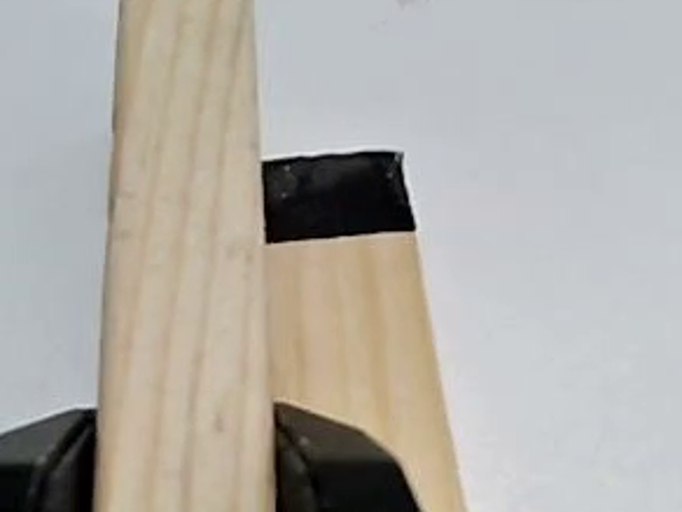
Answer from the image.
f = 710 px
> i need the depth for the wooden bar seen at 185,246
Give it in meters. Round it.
0.09m
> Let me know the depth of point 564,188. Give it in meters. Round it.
0.14m
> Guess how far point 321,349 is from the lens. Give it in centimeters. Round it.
11cm
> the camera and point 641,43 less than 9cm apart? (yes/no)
no
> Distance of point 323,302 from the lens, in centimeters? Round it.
12cm
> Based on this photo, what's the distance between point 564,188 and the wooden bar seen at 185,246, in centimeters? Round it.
8cm
